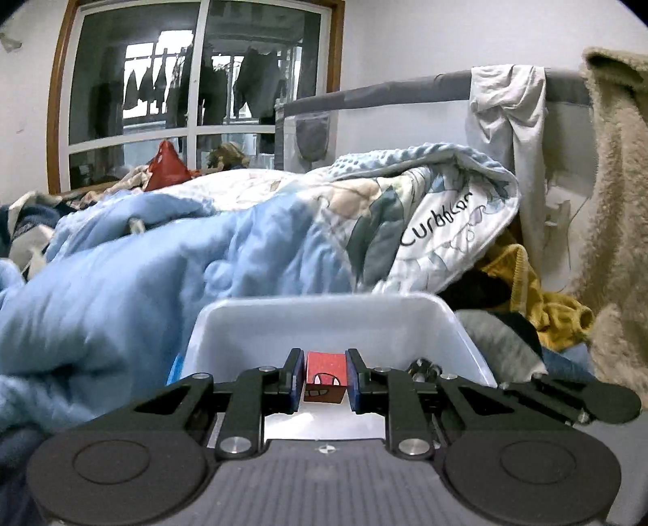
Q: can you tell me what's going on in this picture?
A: a black gripper holds a small red block over a white plastic bin, with a messy pile of blankets and clothes and a window behind it.
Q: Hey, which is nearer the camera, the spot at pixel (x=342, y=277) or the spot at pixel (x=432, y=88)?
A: the spot at pixel (x=342, y=277)
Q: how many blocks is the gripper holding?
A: just one
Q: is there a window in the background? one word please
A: yes
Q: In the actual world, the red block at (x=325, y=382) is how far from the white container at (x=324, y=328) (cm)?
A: about 20.9 centimeters
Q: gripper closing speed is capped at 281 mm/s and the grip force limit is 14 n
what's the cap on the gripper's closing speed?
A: 281 mm/s
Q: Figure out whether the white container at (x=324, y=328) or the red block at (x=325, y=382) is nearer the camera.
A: the red block
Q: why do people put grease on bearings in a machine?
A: grease cuts down friction and wear so the parts turn smoothly and last longer.
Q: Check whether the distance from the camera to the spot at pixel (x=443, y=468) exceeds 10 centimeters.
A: no
